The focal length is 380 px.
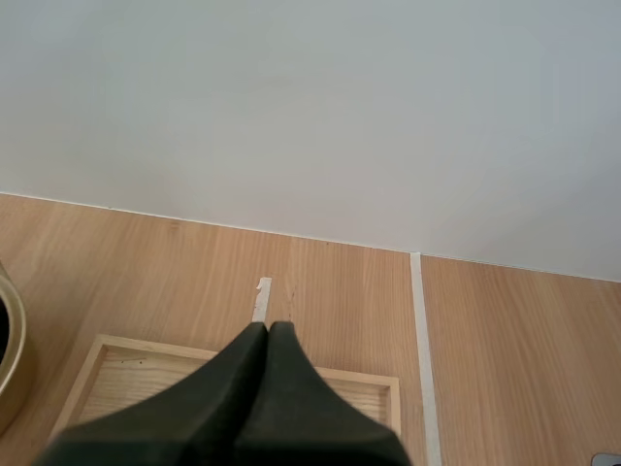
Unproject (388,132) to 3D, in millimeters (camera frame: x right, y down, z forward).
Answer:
(62, -85, 307)

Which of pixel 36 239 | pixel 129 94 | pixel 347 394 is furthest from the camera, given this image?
pixel 36 239

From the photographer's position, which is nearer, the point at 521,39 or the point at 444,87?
the point at 521,39

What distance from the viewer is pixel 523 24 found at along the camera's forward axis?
0.23 m

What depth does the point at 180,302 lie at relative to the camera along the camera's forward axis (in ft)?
1.20

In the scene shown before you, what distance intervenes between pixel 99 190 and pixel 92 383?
0.20 m

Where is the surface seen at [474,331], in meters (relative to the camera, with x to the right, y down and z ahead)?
(0.167, 0.098, 0.385)

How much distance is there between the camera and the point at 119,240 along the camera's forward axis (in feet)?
1.31

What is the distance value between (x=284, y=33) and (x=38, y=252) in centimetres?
32.9

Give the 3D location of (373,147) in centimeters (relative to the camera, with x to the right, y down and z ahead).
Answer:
(5.1, -7.6, 32.0)

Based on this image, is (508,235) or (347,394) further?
(508,235)

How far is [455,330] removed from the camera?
0.38 meters

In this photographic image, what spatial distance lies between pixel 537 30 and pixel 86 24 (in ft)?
0.97

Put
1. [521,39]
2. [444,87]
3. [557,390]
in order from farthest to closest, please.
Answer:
[557,390] → [444,87] → [521,39]

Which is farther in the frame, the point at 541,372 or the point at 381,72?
the point at 541,372

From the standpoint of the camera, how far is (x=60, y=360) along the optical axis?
1.055 ft

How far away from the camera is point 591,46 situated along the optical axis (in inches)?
9.43

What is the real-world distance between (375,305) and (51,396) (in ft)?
0.97

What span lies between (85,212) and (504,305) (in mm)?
473

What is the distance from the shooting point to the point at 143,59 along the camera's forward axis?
272mm

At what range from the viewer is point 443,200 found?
364 millimetres

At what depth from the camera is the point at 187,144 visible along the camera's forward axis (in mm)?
335

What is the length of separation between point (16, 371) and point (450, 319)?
1.217ft
